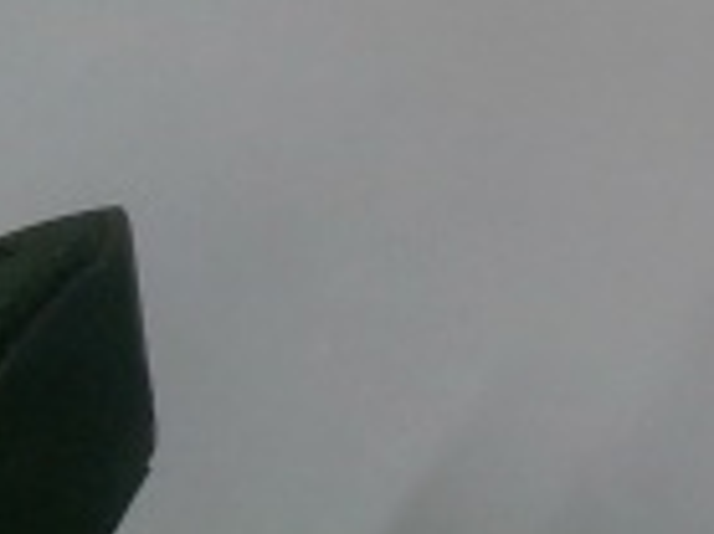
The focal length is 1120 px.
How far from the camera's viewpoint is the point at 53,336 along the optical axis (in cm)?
7.8

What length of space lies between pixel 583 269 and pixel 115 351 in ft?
0.339

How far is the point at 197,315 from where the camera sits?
0.560ft

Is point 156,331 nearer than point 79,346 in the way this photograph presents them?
No

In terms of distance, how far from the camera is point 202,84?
8.08 inches

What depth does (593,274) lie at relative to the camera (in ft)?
0.566

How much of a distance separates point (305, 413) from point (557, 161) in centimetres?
6.4

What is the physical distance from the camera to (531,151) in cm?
19.2

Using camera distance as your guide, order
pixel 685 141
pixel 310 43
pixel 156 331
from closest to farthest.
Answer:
pixel 156 331 < pixel 685 141 < pixel 310 43

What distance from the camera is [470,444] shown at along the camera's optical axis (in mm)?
154

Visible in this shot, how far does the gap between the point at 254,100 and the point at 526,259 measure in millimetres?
59

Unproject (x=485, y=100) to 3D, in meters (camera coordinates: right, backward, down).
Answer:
(0.024, -0.201, -0.030)

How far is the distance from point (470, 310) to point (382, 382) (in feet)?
0.059

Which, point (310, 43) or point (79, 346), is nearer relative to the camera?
point (79, 346)

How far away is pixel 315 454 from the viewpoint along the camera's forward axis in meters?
0.154

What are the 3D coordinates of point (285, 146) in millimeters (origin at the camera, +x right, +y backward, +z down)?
(-11, -194, -21)

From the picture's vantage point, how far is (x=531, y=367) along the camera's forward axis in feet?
0.532

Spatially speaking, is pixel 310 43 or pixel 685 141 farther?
pixel 310 43

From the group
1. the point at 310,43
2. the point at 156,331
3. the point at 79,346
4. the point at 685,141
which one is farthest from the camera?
the point at 310,43

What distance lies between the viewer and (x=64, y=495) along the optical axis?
0.258 feet

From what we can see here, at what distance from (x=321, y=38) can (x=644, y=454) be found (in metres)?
0.104

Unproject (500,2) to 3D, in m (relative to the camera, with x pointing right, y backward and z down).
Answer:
(0.029, -0.221, -0.053)

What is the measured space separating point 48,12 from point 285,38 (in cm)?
4.5
